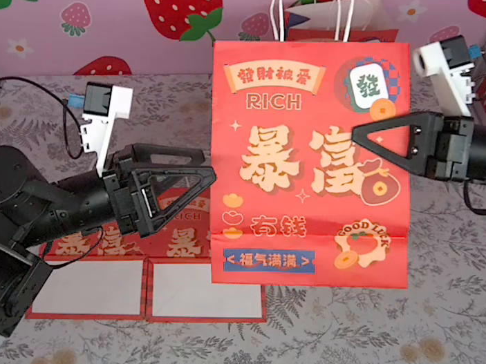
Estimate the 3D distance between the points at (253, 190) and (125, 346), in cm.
46.4
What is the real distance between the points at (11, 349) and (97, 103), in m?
0.574
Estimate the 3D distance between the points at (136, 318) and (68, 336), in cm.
11.6
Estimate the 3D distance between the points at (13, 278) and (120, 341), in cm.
45.6
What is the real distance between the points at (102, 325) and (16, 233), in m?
0.480
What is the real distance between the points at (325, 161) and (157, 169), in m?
0.191
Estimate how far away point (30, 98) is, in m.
1.206
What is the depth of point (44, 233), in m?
0.496
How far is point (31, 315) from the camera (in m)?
0.873
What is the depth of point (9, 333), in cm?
48.3
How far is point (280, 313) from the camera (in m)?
0.881
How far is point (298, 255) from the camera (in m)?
0.545
